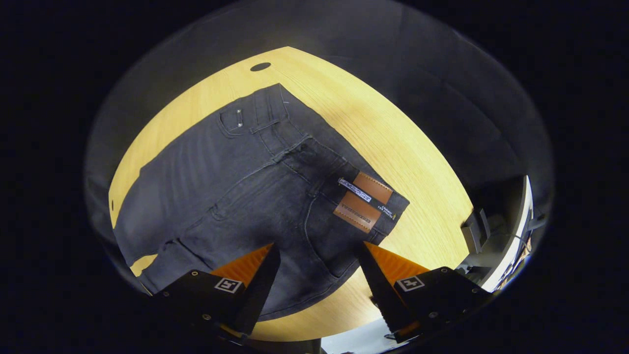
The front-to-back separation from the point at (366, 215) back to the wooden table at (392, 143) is 5.7 cm.
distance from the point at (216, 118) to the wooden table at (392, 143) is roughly 30.9 cm
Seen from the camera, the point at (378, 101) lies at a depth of 24.6 cm.
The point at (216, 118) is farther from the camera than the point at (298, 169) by 4.8 cm.
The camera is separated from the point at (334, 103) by 24.1 cm.
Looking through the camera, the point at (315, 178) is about 17.5 cm away.
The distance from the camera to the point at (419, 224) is 17.3 cm.
